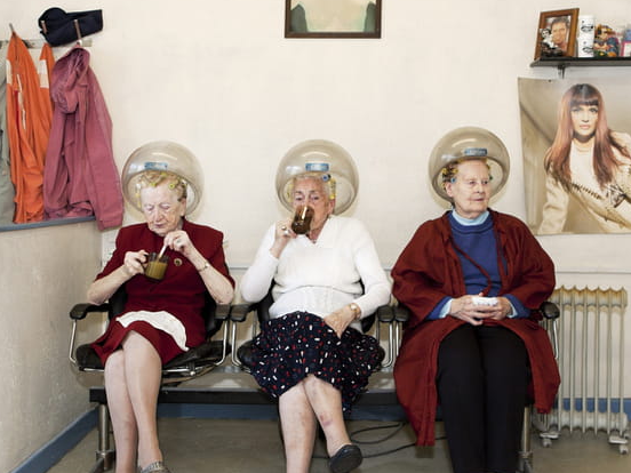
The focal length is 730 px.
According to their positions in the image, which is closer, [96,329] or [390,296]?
[390,296]

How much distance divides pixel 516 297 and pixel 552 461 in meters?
0.76

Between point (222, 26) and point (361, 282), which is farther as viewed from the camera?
point (222, 26)

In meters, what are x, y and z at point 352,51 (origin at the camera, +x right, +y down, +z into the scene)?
(0.18, -0.87, 3.38)

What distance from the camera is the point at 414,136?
11.1 ft

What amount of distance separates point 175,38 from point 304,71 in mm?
636

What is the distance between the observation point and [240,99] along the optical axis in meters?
3.43

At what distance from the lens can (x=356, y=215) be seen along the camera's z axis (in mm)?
3410

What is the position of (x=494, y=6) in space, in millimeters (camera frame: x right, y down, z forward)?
(837, -1077, 3326)

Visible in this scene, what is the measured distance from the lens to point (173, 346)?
2.63m

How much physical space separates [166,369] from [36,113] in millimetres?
1474

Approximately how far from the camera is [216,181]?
11.4 ft

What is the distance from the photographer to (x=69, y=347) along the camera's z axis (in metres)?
3.11

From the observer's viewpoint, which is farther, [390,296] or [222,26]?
[222,26]

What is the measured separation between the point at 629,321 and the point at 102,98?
105 inches

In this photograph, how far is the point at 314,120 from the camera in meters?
3.41

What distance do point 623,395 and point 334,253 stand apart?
1616mm

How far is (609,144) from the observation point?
3317 mm

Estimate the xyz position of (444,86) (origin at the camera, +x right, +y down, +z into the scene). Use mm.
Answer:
(603, -705, 3357)

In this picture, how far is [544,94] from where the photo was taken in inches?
131

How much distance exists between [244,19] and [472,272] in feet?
5.36
